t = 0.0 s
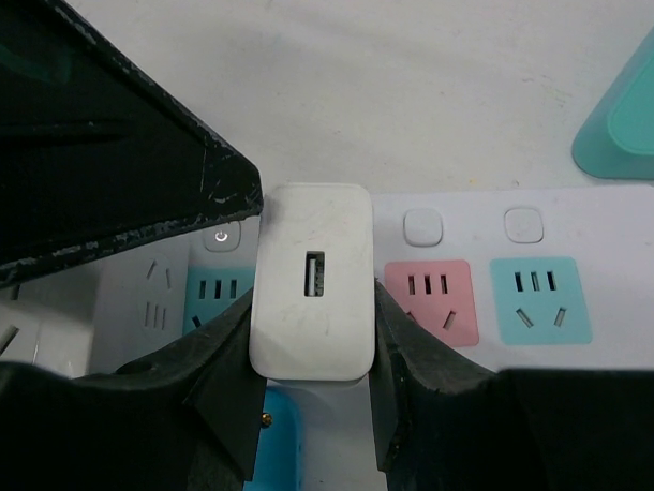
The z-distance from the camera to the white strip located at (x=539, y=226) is 17.6 cm.
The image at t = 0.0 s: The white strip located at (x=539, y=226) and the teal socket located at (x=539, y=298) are 3.2 cm apart.
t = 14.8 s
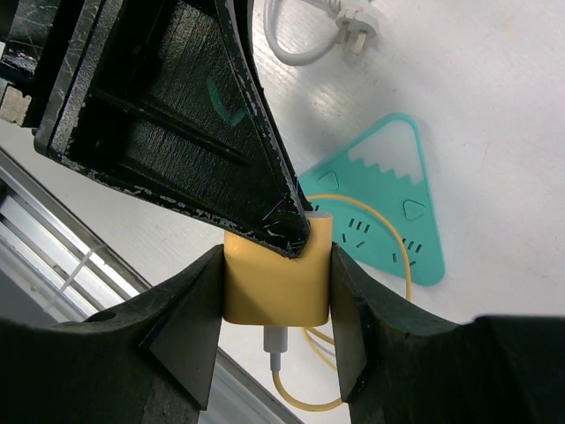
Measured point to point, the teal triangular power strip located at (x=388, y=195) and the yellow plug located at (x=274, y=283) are 15.7 cm apart.
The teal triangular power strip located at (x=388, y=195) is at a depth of 25.8 cm.
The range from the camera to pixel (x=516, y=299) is 29.2 cm.
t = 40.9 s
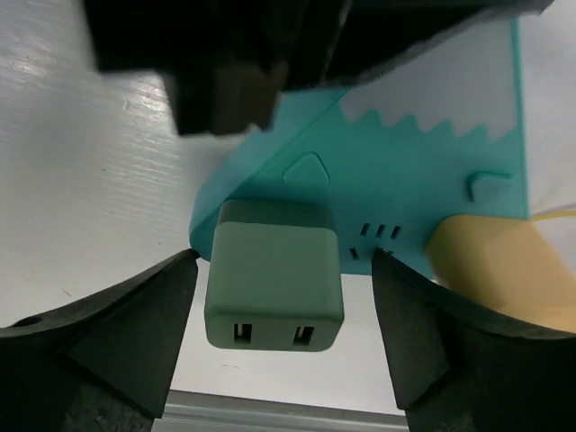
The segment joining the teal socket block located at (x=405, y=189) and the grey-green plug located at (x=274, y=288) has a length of 5.7 cm.
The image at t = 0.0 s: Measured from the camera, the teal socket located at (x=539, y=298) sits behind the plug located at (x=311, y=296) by 5.5 cm.
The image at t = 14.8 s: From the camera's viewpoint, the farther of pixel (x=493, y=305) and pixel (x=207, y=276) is pixel (x=493, y=305).
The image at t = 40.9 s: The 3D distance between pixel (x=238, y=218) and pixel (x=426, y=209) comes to 6.8 cm.
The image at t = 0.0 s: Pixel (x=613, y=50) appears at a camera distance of 23.0 cm.
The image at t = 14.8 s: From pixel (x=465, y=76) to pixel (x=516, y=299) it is 19.1 cm.
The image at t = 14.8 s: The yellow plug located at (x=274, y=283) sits 12.9 cm from the camera.
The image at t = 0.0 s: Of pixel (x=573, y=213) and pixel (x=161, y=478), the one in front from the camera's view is pixel (x=161, y=478).
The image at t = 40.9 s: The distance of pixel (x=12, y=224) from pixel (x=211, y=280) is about 12.7 cm.
